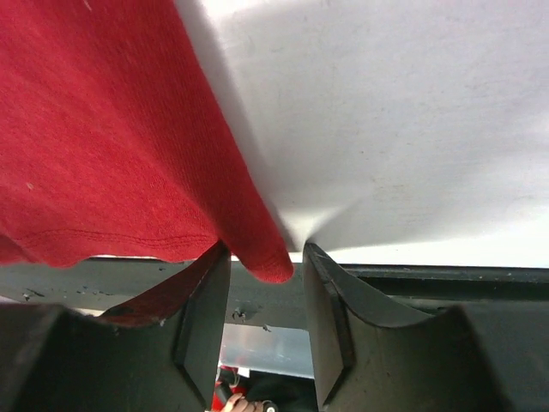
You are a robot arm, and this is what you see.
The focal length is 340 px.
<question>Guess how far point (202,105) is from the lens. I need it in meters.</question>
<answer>Estimated at 0.080 m.</answer>
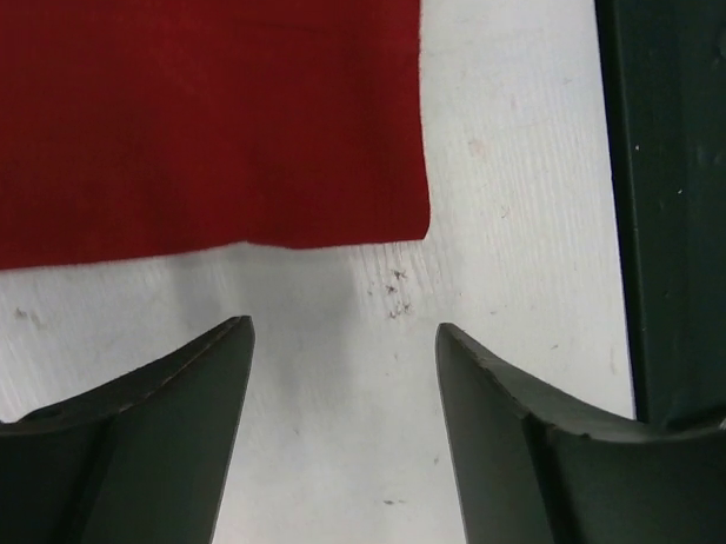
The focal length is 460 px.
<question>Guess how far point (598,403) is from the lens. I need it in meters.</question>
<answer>Estimated at 0.243 m.</answer>
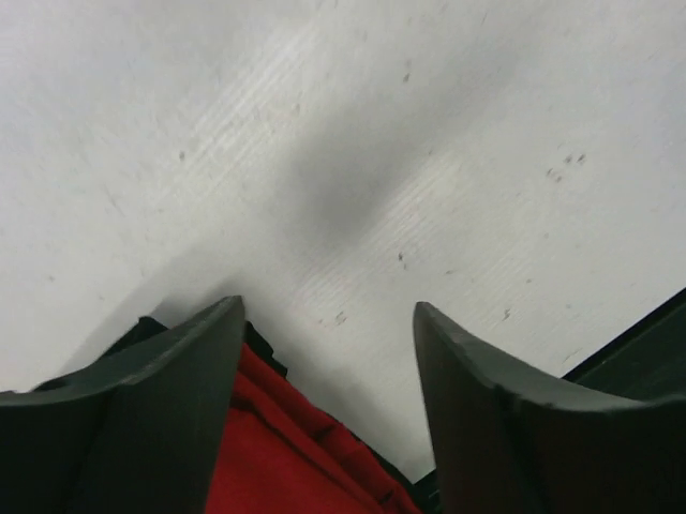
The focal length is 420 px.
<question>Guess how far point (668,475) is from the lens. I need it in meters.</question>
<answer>Estimated at 0.038 m.</answer>
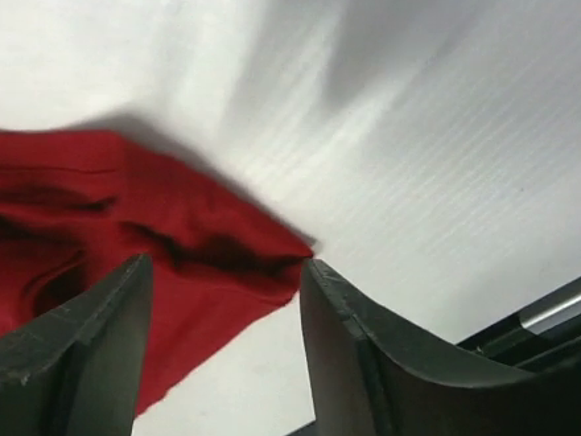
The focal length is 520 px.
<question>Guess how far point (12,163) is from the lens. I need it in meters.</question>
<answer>Estimated at 0.191 m.</answer>
